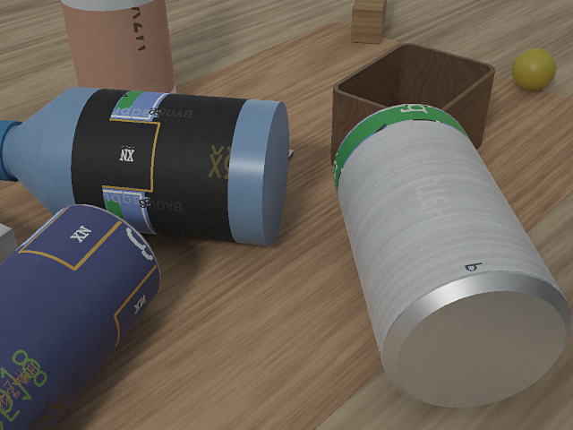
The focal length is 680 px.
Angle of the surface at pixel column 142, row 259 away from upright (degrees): 25
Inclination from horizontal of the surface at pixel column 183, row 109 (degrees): 8
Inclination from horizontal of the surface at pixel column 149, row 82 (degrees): 90
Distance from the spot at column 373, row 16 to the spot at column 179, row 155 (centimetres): 27.3
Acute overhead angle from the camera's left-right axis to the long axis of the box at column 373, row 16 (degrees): 79
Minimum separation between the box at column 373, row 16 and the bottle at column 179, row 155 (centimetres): 20.5
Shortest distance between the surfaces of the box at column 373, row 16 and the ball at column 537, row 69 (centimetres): 10.6
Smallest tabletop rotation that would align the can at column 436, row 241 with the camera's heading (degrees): 5
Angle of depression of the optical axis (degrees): 37
